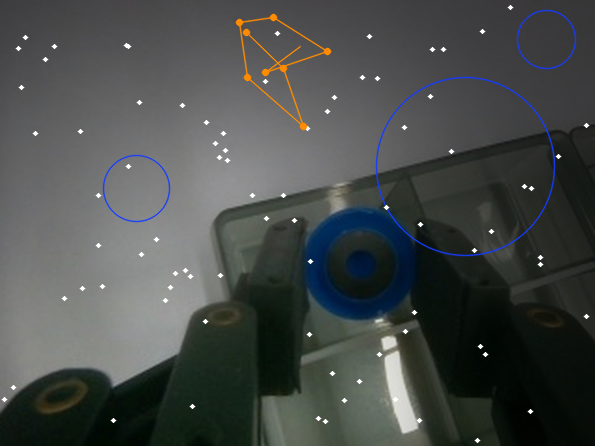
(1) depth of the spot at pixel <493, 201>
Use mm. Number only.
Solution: 175
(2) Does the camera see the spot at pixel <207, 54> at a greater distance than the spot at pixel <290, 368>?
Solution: yes
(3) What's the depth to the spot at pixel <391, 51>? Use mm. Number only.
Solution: 200
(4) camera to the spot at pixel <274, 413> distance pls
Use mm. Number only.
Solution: 146
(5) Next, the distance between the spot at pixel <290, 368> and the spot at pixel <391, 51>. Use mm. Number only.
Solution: 176
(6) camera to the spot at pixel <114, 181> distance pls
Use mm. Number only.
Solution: 172
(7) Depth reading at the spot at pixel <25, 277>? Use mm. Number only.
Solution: 159
